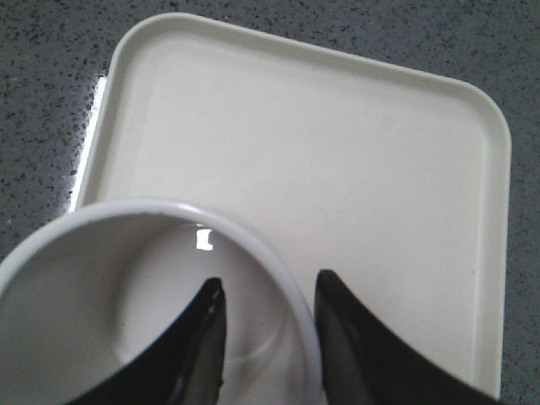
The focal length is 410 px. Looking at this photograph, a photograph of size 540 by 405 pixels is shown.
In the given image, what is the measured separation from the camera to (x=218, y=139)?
0.723 ft

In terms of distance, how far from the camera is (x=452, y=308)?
0.750ft

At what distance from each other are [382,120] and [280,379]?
0.496 ft

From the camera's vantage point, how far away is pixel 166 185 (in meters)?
0.212

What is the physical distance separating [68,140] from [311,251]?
0.444ft

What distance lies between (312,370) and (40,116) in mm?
180

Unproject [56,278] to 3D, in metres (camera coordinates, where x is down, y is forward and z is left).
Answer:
(0.026, 0.129, 0.065)

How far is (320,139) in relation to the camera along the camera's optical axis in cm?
23.1

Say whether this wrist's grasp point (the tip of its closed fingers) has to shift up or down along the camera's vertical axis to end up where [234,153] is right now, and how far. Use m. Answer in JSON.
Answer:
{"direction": "up", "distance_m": 0.053}

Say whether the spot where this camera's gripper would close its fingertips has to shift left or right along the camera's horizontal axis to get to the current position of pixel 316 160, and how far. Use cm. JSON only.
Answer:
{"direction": "right", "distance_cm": 2.4}

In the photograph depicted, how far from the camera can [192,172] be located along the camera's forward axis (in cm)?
21.5

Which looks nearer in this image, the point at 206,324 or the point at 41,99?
the point at 206,324

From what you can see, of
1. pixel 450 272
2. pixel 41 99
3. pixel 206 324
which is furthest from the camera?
pixel 450 272

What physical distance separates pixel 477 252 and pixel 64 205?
221 millimetres

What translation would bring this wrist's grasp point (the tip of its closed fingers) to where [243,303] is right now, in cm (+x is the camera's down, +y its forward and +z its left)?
(1.9, 7.5, 1.4)

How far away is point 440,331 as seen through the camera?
226 millimetres

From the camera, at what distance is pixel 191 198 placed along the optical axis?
213 millimetres

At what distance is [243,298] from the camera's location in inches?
7.56

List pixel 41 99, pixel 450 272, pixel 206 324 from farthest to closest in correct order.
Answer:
pixel 450 272 → pixel 41 99 → pixel 206 324

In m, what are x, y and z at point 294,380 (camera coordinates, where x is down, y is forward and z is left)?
(0.062, 0.138, -0.009)

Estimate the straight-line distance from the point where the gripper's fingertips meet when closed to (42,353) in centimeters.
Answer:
7.5

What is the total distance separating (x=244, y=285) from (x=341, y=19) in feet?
0.540

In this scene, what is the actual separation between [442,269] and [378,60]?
0.126 meters

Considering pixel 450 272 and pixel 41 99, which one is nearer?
pixel 41 99

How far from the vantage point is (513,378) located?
0.232 m

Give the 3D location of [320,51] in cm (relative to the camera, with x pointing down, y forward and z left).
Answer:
(-7.7, 22.6, -2.9)

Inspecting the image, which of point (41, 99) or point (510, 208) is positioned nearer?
point (41, 99)
